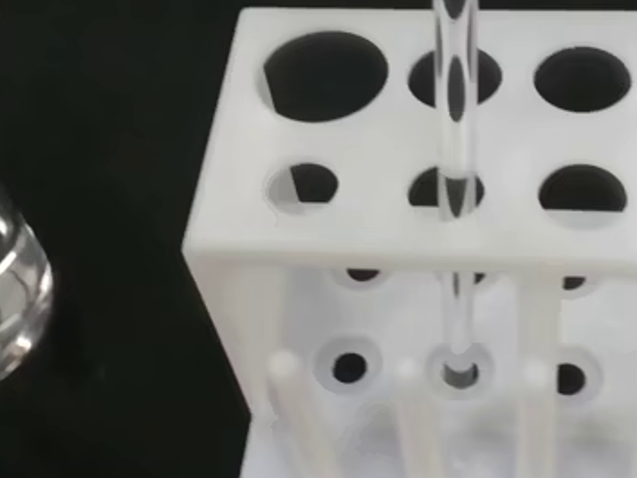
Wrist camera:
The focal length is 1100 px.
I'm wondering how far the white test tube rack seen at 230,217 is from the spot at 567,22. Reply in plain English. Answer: The spot at 567,22 and the white test tube rack seen at 230,217 sit about 9.0cm from each other.
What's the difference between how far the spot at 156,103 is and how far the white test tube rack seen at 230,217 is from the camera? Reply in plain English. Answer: Seen from the camera, the spot at 156,103 lies further off than the white test tube rack seen at 230,217 by about 14.1cm.
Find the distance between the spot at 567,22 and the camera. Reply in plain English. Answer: Along the camera's viewing axis, the spot at 567,22 is 24.9cm out.
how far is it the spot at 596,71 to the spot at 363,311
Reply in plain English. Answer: The direct distance between the spot at 596,71 and the spot at 363,311 works out to 10.2cm.
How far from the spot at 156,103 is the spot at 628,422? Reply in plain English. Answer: In the real scene, the spot at 628,422 and the spot at 156,103 are separated by 18.7cm, point to point.
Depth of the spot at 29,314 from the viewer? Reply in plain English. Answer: In camera coordinates, the spot at 29,314 has a depth of 31.8cm.
